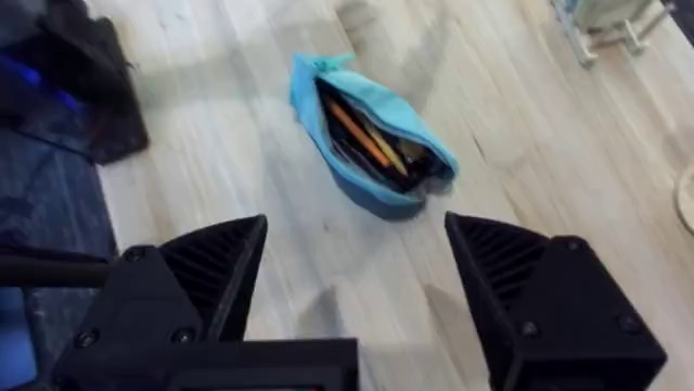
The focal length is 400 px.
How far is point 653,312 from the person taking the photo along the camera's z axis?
0.433 metres

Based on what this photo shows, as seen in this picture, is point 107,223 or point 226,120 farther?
point 107,223

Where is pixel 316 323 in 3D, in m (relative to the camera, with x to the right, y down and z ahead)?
(-0.040, 0.149, 0.443)

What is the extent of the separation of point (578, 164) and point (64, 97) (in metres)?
0.624

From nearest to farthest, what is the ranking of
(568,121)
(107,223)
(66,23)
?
(66,23), (568,121), (107,223)

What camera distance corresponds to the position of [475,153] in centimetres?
48.5

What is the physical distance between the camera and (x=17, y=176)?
146.2 centimetres

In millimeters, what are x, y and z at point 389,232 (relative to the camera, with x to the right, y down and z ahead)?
(44, 50, 465)

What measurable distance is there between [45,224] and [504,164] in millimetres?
1590

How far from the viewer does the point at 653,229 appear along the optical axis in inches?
17.95

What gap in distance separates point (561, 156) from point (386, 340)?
0.988 feet

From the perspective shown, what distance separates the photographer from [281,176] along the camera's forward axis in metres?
0.486

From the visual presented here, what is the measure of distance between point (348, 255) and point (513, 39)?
0.355 m

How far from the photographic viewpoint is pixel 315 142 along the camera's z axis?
1.614 ft

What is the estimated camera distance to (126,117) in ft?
1.637

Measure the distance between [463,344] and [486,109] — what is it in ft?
0.927

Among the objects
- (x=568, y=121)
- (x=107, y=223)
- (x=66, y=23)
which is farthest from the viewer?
(x=107, y=223)

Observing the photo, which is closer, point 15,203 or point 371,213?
point 371,213

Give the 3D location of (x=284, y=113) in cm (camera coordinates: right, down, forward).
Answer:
(-8.6, -9.7, 50.6)

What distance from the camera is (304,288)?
45.2 centimetres

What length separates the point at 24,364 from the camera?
1.278 metres

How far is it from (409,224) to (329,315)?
138 mm

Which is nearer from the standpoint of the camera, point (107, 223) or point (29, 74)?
point (29, 74)
